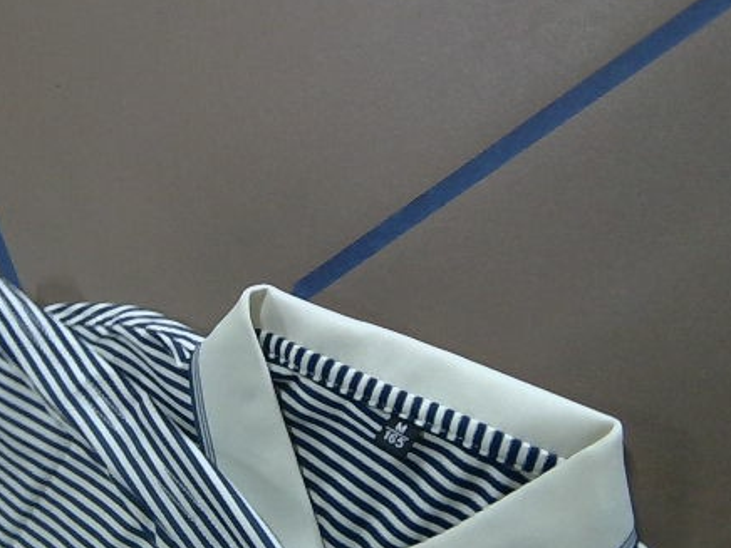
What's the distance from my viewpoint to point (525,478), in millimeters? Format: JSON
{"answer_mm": 269}
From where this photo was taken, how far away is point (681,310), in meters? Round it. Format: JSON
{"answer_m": 0.29}
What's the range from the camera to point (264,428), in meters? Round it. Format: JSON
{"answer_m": 0.31}
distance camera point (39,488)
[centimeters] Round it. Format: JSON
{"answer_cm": 33}
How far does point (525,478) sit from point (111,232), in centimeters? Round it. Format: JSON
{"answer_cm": 24}
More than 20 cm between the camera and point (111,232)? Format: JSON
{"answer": true}
